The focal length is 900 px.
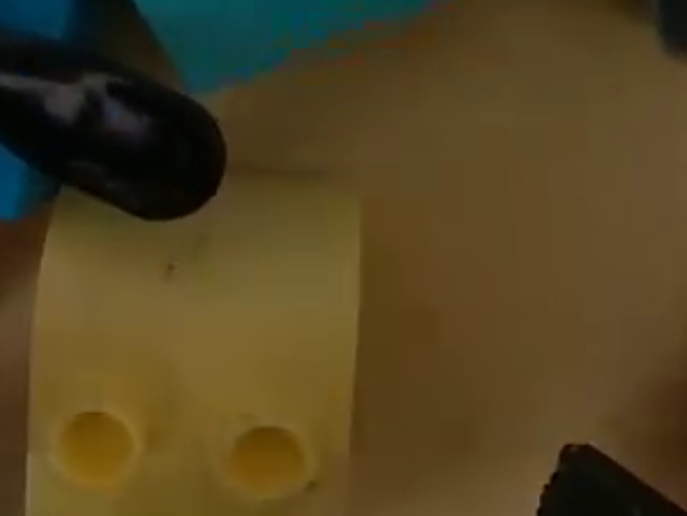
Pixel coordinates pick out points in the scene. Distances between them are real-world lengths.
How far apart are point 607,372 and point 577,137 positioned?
0.093ft

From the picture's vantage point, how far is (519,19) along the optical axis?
0.336 feet

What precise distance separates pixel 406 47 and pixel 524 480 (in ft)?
0.18

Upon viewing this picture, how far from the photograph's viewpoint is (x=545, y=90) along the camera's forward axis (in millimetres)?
104

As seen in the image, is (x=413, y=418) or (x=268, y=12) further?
(x=413, y=418)

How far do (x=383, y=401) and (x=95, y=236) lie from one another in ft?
0.14

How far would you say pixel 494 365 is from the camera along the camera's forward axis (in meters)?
0.11

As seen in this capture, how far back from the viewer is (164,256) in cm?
8.8

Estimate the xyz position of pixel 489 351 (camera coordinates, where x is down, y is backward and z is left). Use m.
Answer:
(0.011, -0.111, -0.017)

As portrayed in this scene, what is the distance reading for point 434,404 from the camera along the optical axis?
0.369 ft

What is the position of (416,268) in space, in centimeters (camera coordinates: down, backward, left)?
(0.1, -10.8, -0.8)

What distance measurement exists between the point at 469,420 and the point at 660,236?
3.1 cm

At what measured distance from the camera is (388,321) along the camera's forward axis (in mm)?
110

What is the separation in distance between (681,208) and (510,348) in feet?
0.08

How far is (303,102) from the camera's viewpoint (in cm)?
10.3

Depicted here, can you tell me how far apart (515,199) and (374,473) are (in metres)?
0.04

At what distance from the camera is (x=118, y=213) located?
9.1cm

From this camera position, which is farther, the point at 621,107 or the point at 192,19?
the point at 621,107

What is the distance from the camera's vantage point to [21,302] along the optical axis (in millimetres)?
106

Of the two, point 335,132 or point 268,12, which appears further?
point 335,132

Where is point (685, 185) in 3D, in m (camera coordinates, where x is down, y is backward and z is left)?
(-0.009, -0.108, -0.039)
